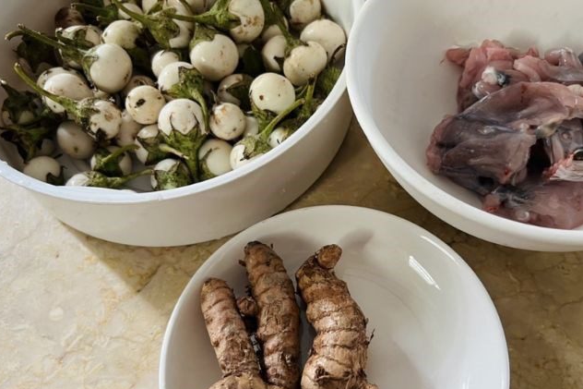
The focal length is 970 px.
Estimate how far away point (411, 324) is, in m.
0.480
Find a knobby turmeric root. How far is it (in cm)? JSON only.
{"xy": [274, 315], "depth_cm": 46.1}
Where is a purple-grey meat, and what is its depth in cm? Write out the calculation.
Pixel: (500, 134)
Edges: (434, 171), (576, 95)
Size in pixels = √((576 − 434)² + (171 − 95)²) = 161 px
Actual size ≈ 7.7 cm
Distance = focal length × actual size ÷ size in pixels = 970 × 7.7 ÷ 161 = 46.4 cm
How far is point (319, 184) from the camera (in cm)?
53.7
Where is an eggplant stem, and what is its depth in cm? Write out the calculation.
Pixel: (46, 41)
Edges: (12, 31), (83, 54)
Size in pixels = √((83 − 12)² + (54 − 31)²) = 75 px
Actual size ≈ 4.1 cm
Distance = focal length × actual size ÷ size in pixels = 970 × 4.1 ÷ 75 = 53.0 cm
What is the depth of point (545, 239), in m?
0.419
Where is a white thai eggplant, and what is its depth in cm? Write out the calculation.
Pixel: (83, 111)
Edges: (14, 70), (119, 129)
Size in pixels = √((119 − 14)² + (129 − 70)²) = 120 px
Actual size ≈ 6.3 cm
Distance = focal length × actual size ÷ size in pixels = 970 × 6.3 ÷ 120 = 50.9 cm
